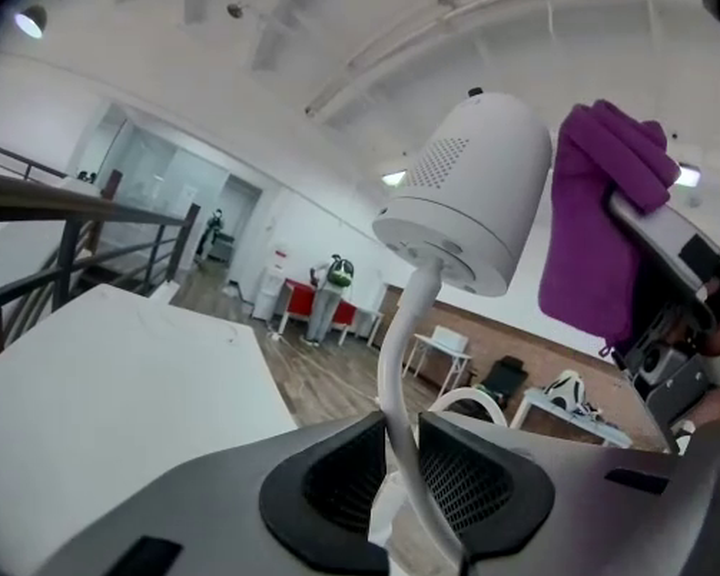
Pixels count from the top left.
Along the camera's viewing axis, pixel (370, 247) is 4.78 metres out.
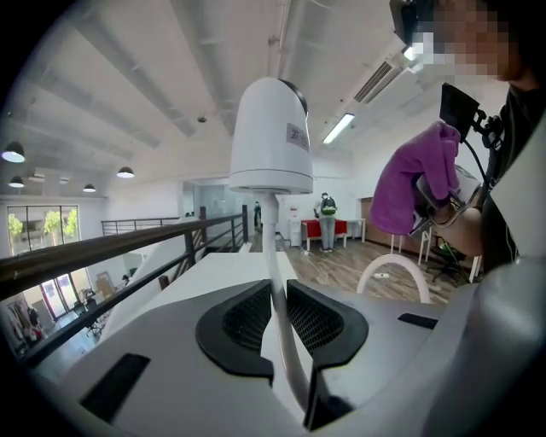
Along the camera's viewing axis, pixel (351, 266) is 2.27 metres out.
